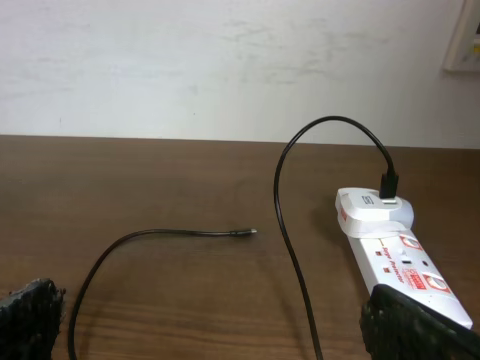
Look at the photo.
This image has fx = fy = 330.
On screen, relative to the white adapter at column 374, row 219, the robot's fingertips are lower.
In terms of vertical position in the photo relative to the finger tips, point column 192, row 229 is further up.
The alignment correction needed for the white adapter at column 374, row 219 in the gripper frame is 16 centimeters right and 10 centimeters down.
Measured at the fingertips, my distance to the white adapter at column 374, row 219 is 28 centimeters.
